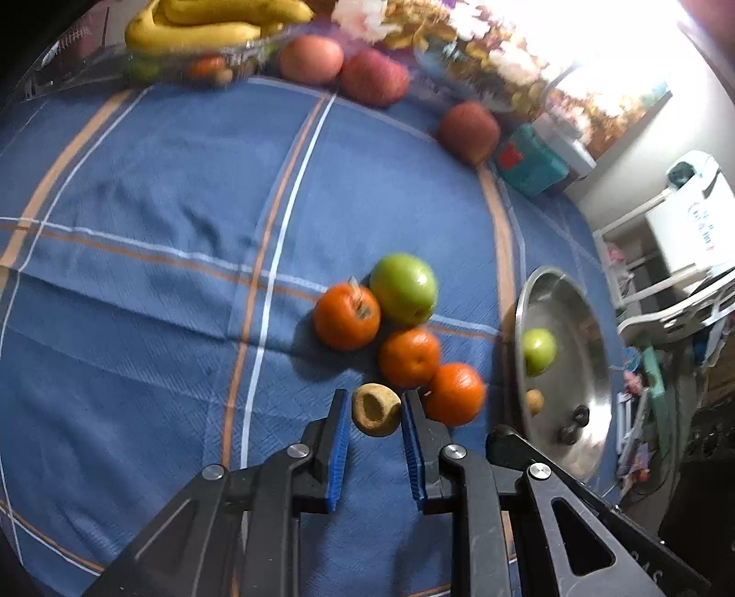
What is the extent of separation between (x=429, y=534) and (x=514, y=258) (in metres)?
0.262

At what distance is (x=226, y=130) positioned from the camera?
165mm

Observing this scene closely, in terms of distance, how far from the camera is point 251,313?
0.144m

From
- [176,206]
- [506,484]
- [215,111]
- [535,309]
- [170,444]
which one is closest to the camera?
[506,484]

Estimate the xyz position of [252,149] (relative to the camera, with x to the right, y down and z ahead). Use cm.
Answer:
(-9.0, -13.1, 17.1)

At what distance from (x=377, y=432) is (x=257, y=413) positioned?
0.210ft

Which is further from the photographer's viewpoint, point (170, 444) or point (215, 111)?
point (215, 111)

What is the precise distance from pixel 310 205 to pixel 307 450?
0.521ft

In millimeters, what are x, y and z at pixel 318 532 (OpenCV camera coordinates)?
(-29, 116, 123)

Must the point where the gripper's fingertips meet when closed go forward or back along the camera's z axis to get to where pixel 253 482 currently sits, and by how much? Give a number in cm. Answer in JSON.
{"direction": "back", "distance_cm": 6.4}

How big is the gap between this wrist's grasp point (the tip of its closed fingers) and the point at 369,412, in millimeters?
14

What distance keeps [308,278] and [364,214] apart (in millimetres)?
70

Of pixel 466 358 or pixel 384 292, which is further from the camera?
pixel 466 358

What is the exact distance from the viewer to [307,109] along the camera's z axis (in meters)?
0.207

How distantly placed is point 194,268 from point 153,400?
0.076 m

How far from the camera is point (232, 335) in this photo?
13.6 centimetres

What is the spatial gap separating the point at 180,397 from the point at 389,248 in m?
0.164

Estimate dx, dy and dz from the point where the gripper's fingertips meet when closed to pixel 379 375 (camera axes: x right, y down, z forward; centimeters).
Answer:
(0.5, -0.3, 3.7)

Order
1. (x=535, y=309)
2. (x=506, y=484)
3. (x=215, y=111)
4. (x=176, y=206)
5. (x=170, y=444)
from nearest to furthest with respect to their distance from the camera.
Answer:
(x=506, y=484), (x=170, y=444), (x=176, y=206), (x=215, y=111), (x=535, y=309)

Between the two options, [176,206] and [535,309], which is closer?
[176,206]

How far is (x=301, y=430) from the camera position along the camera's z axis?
0.455ft

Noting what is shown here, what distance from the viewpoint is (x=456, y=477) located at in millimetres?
69

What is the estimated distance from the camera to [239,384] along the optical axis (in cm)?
13.2

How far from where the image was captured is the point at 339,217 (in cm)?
18.7

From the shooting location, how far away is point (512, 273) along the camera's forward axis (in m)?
0.255

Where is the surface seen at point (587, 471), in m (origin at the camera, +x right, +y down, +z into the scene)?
(0.232, 0.160, 0.204)

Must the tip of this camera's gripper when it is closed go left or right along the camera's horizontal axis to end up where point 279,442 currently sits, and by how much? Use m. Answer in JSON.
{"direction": "left", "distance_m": 0.048}
